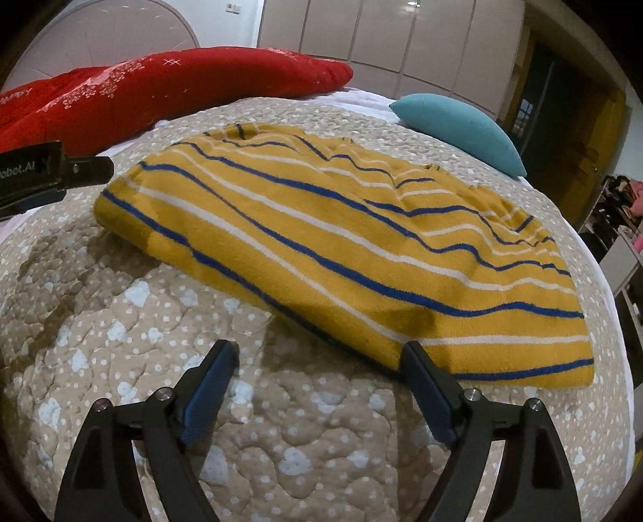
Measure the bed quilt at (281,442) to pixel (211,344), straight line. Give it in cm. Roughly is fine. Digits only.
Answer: 6
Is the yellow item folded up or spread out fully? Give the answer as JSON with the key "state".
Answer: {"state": "folded up"}
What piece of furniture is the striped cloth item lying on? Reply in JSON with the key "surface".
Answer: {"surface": "bed"}
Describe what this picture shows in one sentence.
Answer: A folded yellow garment with blue and white stripes lies on a quilted bed, with a red pillow and a teal cushion behind it and black gripper fingers in the foreground.
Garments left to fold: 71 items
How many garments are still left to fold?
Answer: There are 71 items left to fold.
